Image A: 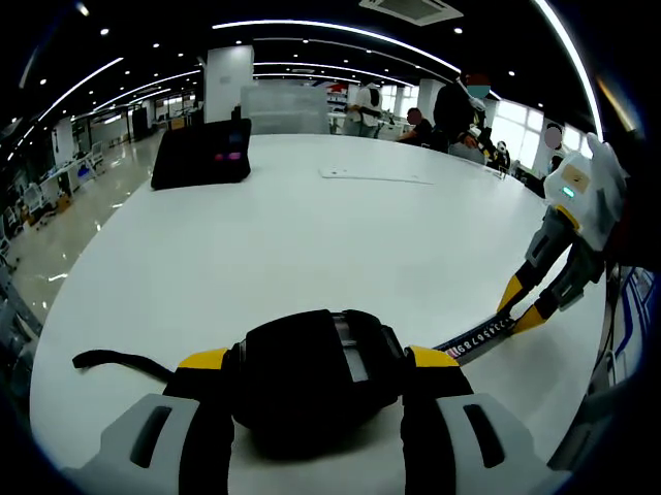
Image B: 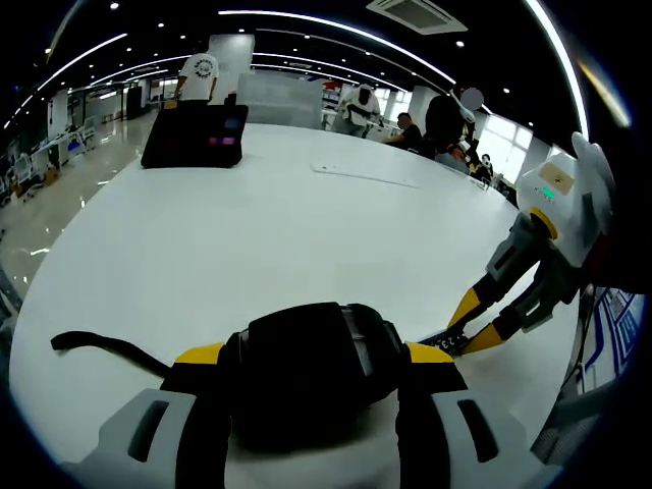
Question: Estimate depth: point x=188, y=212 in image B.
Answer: Roughly 24.9 centimetres

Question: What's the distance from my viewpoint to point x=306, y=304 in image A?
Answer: Roughly 19.1 centimetres

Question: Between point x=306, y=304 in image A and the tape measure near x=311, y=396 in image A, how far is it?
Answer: Roughly 12.8 centimetres

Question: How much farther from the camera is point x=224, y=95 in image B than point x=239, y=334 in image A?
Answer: 350.4 centimetres

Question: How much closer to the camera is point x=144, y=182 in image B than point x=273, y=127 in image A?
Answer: 67.8 centimetres

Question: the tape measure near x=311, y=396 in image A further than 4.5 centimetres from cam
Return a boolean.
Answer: True

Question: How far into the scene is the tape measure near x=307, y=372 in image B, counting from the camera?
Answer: Roughly 6.4 centimetres

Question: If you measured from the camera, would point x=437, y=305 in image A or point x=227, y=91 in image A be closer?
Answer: Point x=437, y=305 in image A

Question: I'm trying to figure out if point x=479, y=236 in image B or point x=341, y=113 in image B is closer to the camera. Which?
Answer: Point x=479, y=236 in image B

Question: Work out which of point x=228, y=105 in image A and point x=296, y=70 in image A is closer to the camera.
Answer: Point x=228, y=105 in image A

